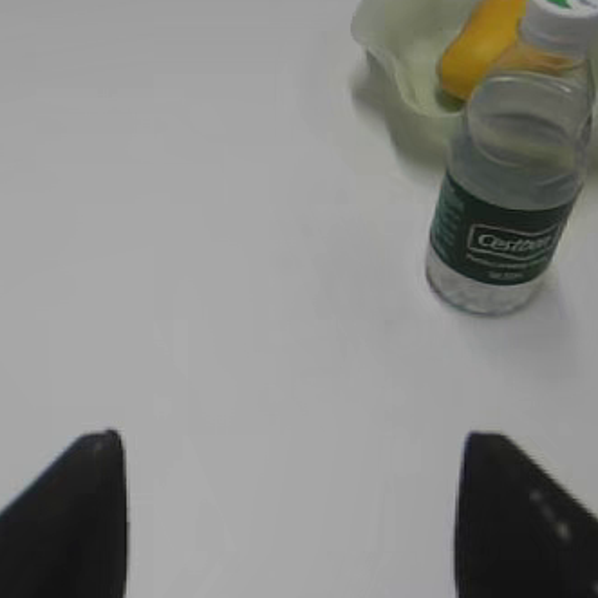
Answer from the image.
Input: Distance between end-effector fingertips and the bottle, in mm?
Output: 297 mm.
